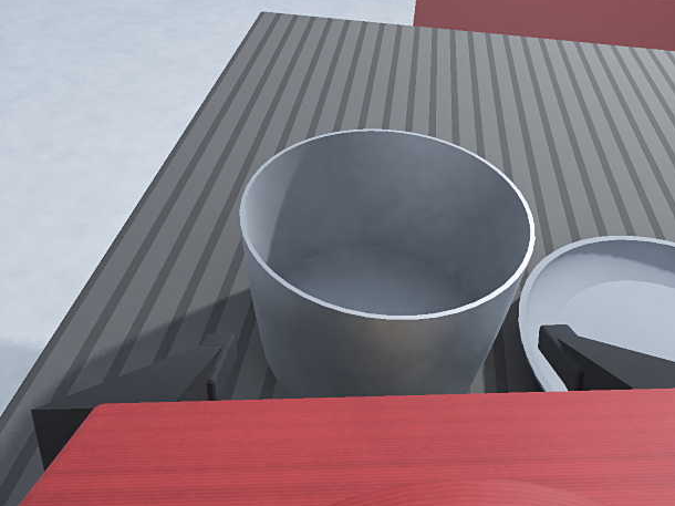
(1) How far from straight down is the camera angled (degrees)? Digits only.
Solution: 46
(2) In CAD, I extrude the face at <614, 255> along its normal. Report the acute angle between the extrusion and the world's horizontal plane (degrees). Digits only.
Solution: 51
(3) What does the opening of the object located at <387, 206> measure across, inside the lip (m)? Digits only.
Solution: 0.13
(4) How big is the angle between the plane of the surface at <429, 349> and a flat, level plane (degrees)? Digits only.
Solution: 89
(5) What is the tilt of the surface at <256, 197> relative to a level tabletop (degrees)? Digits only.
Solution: 89
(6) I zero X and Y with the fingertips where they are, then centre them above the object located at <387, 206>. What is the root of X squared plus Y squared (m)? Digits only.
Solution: 0.11
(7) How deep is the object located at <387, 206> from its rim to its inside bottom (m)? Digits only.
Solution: 0.08
